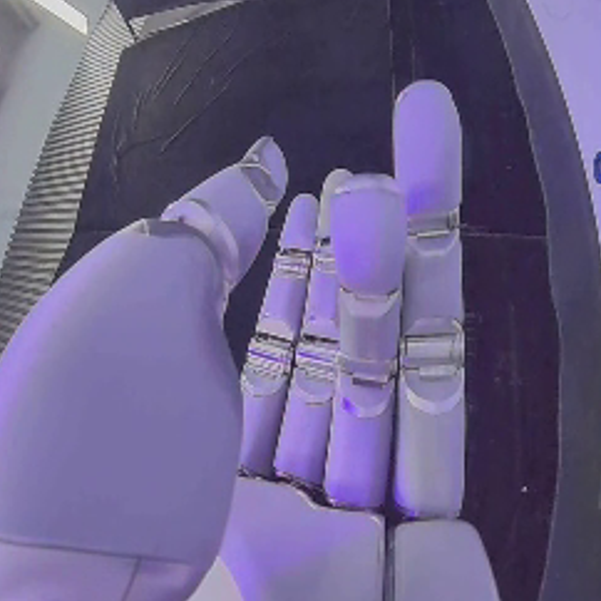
What's nearer the camera in this picture, pixel <259, 117> or pixel <36, 142>?
pixel <259, 117>
Find out if pixel <348, 100> is farther than 100 centimeters from the camera
nope
How far away from the viewer does pixel <311, 115> sit? No need to be exact.
roughly 86 centimeters
Is pixel <371, 147> nearer than 34 centimeters to the camera or not?
nope
Could you check if pixel <28, 209> is closer to the camera than 260 centimeters?
yep
Pixel <222, 55> is how far from the camera? No need to be exact.
roughly 99 centimeters
